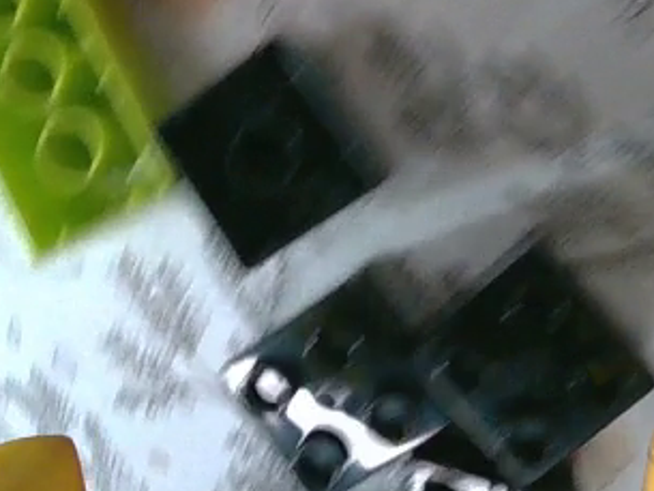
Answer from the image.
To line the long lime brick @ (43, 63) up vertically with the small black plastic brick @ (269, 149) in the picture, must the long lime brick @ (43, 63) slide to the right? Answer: yes
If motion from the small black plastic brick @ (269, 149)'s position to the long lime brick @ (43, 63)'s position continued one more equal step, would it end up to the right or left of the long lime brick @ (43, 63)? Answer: left
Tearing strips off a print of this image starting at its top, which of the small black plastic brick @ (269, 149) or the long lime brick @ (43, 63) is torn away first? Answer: the long lime brick
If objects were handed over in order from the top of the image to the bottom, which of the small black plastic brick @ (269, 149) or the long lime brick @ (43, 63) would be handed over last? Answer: the small black plastic brick
